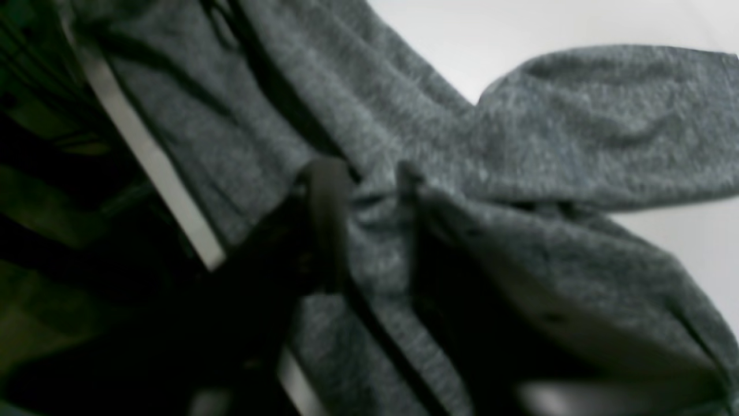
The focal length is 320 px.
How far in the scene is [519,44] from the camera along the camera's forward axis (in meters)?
0.200

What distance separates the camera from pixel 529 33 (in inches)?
8.02

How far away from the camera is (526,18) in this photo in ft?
0.686

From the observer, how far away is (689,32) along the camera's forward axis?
0.202m

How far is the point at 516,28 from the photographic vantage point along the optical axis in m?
0.205

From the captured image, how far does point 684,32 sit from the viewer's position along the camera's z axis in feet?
0.662
